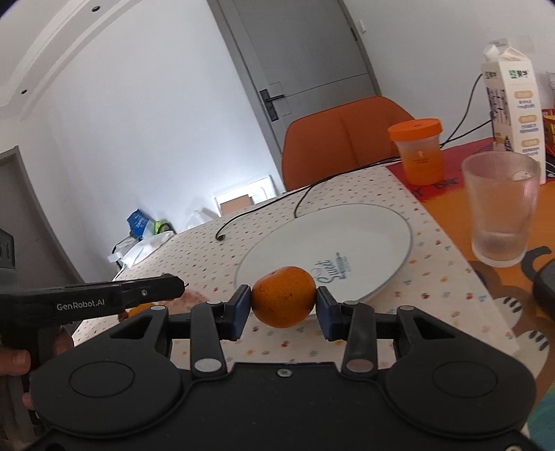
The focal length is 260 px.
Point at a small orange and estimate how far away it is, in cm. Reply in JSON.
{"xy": [284, 296], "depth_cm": 12.3}
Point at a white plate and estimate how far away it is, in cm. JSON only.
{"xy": [351, 248], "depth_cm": 32.1}
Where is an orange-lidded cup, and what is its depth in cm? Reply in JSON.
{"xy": [417, 138], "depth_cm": 37.2}
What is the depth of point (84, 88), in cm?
150.6
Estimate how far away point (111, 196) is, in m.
1.968
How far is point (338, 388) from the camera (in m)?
0.049
